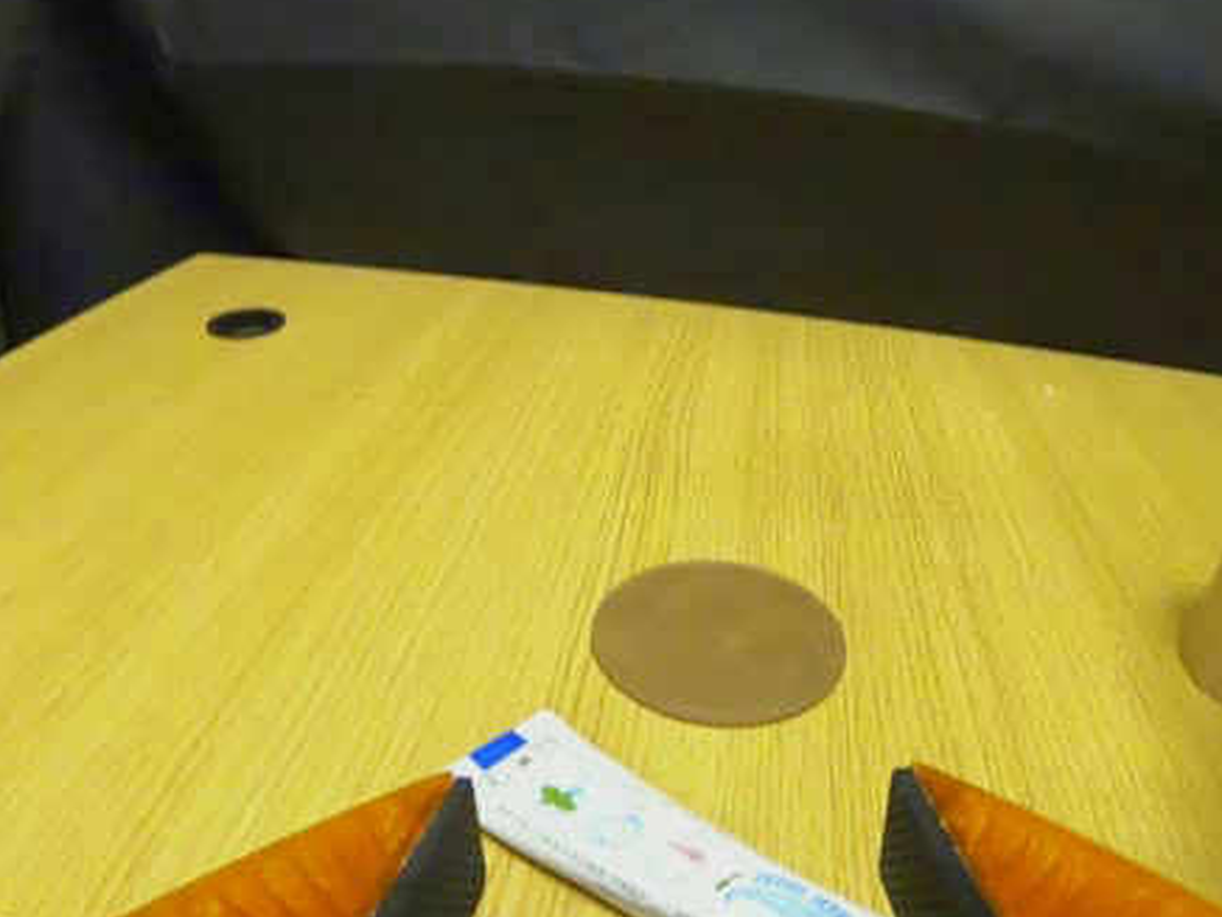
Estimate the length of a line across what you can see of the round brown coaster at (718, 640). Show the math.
Physical size ≈ 9.2 cm
Edge pixels: (589, 644), (845, 644)
Size in pixels = 845 − 589 = 256 px
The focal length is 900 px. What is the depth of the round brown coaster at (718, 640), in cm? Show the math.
Depth = focal length × physical size ÷ size in pixels = 900 × 9.2 ÷ 256 = 32.3 cm
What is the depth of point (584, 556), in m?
0.35
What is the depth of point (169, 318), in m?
0.55
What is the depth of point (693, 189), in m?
0.60
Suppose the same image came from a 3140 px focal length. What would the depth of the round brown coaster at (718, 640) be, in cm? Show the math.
Depth = focal length × physical size ÷ size in pixels = 3140 × 9.2 ÷ 256 = 112.8 cm
